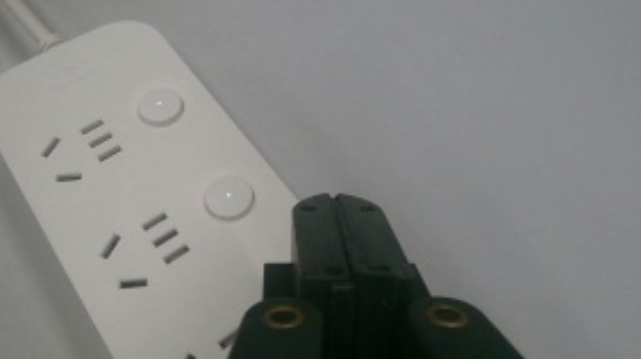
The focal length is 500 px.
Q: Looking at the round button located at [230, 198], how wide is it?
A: Looks like 1.4 centimeters.
